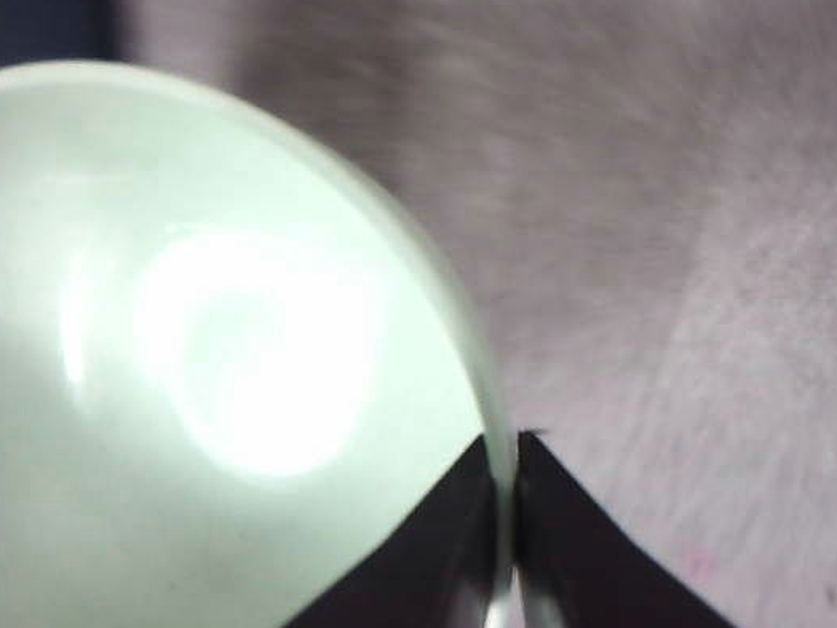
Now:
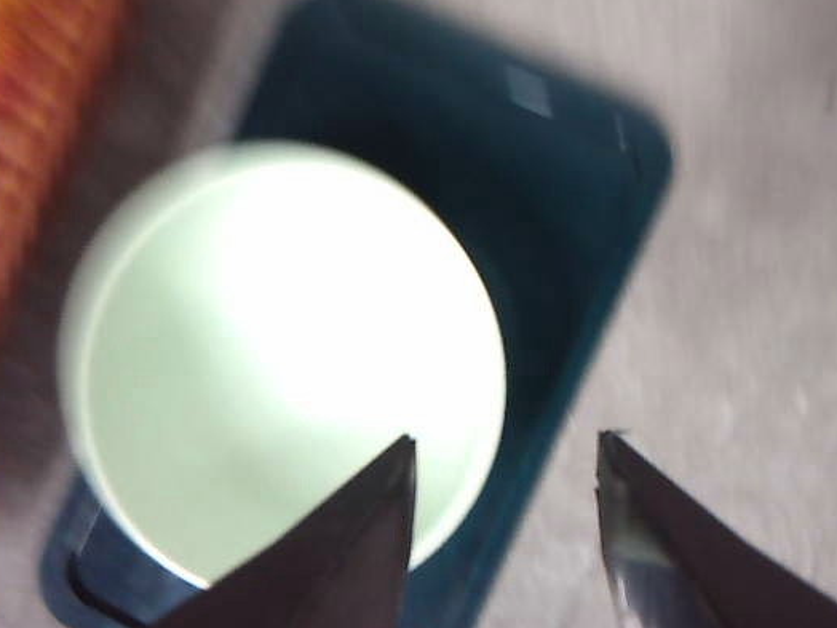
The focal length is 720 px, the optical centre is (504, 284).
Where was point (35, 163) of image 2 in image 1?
out of view
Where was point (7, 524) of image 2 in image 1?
out of view
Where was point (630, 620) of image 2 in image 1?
on the gripper
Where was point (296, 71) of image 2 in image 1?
out of view
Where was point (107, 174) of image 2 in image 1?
out of view
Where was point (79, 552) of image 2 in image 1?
out of view
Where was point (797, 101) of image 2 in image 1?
out of view
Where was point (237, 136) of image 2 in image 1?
out of view
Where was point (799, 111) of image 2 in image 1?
out of view
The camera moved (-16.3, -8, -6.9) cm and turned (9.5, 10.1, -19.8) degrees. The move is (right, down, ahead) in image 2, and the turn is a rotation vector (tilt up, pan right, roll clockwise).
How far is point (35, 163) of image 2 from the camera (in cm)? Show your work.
Same point in image 1: out of view, so can't triangulate
Estimated depth ≈ 25.8 cm
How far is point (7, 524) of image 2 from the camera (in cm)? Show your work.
Same point in image 1: out of view, so can't triangulate
Estimated depth ≈ 28.1 cm
